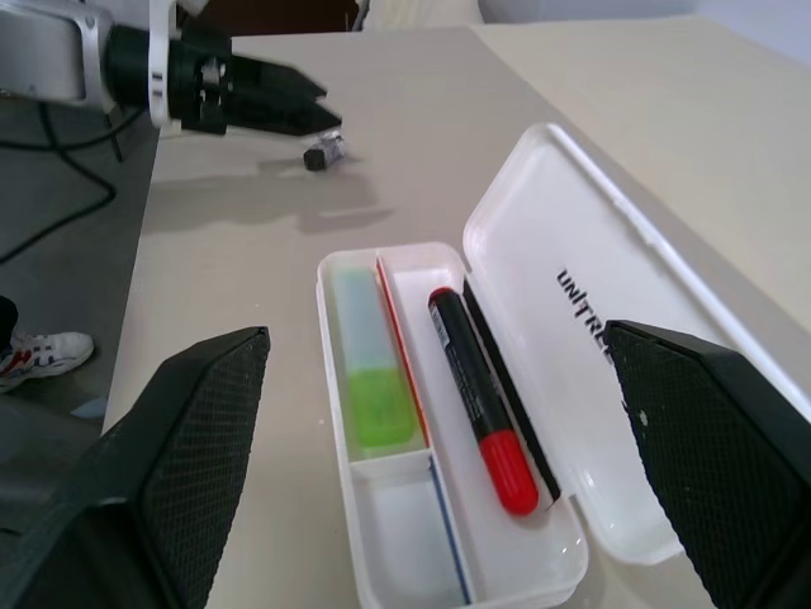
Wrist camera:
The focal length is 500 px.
**Question:** How much is the distance from the red marker to the green highlighter? Use a full sentence.
**Answer:** distance from the red marker to the green highlighter is roughly 0.049 m

**Question:** Before I do anything, I need to know how wide the red marker is. Use a full sentence.
**Answer:** The estimated width of the red marker is 0.016 m.

